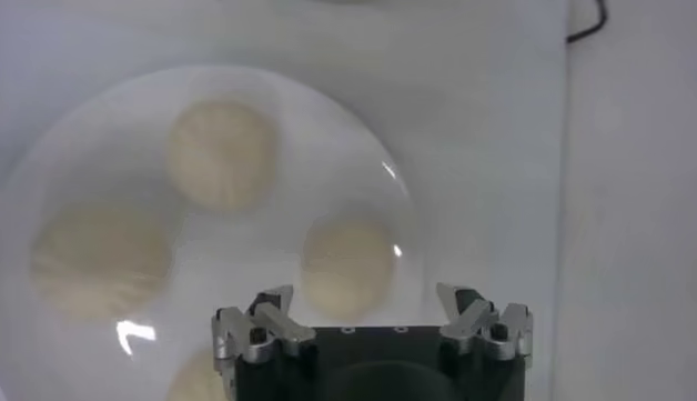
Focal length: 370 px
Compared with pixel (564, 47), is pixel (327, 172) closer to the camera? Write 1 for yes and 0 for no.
1
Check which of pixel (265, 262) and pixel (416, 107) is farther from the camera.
pixel (416, 107)
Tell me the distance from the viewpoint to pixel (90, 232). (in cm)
26.3 centimeters
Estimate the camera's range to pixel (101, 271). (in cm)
26.6 centimeters
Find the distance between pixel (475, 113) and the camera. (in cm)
38.6 centimeters
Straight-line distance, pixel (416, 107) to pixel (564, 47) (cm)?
21.5 centimeters
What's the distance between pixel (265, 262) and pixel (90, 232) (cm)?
12.9 centimeters
